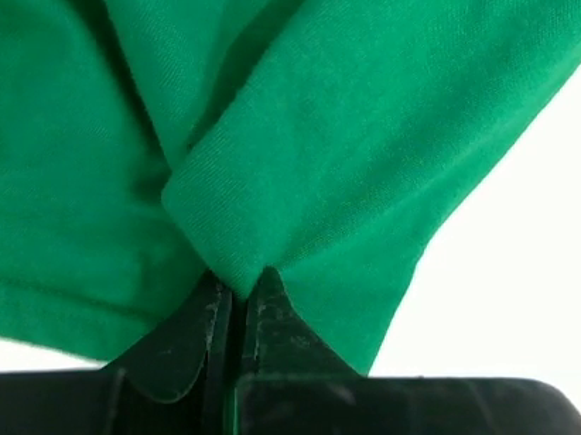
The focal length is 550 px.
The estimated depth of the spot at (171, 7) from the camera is 4.4 inches.
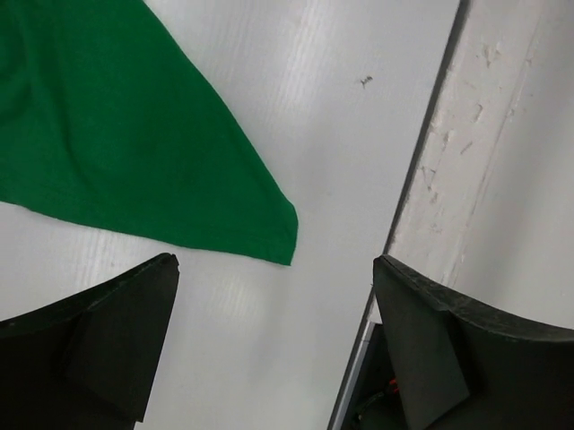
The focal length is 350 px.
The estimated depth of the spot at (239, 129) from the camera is 11.1 inches.
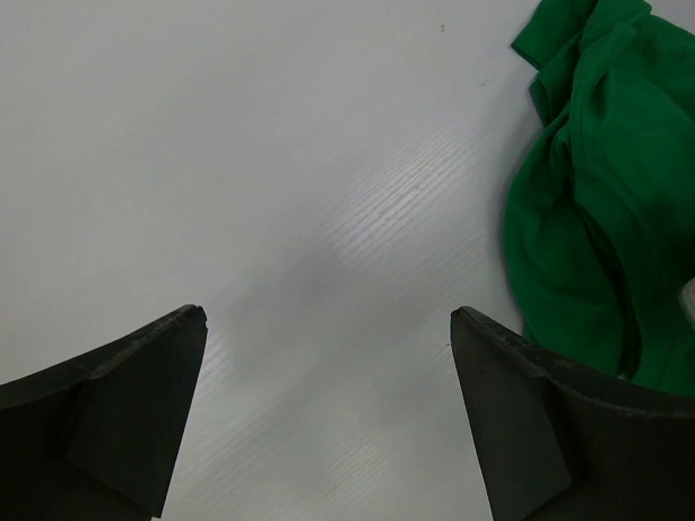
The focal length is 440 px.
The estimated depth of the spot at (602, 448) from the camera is 2.5 inches.
